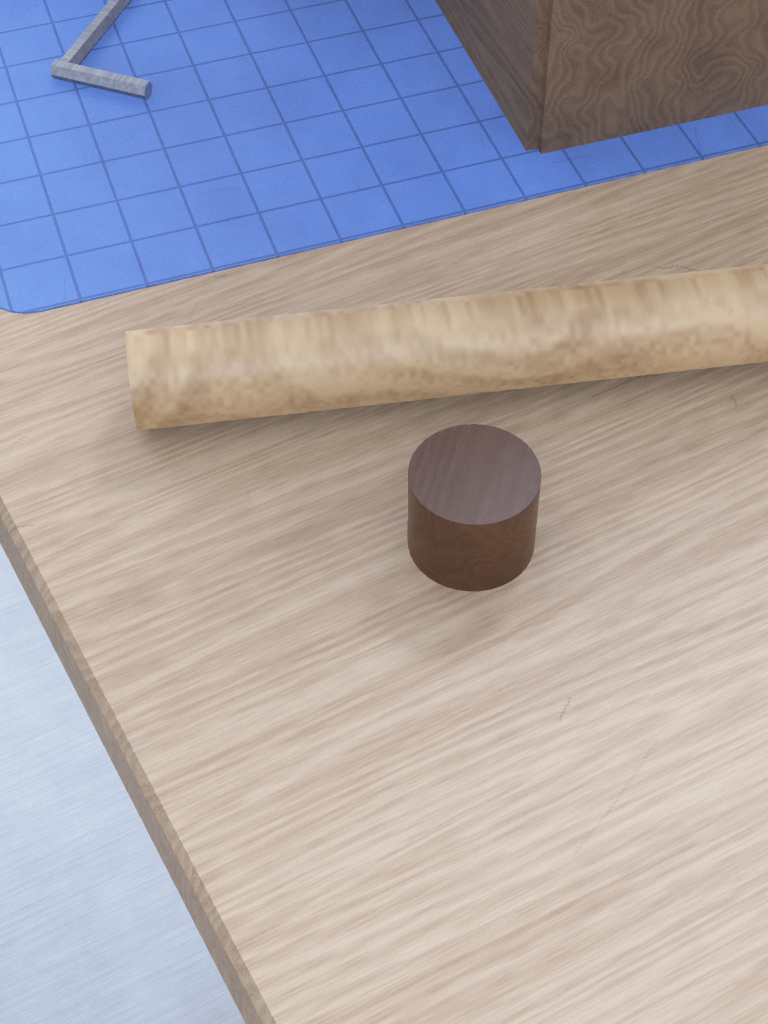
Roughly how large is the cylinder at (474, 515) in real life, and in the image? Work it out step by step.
Real span ≈ 3.8 cm
Edges: (474, 424), (474, 590)
Span in the image = 590 − 424 = 166 px
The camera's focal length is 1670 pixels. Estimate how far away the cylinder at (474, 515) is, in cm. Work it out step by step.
Distance from the camera = focal length × real span / span in the image = 1670 × 3.8 / 166 = 38.2 cm
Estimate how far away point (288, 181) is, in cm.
48.2
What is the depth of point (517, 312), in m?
0.41
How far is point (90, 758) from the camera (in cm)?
140.6
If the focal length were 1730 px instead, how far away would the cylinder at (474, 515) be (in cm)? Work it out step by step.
Distance from the camera = focal length × real span / span in the image = 1730 × 3.8 / 166 = 39.6 cm
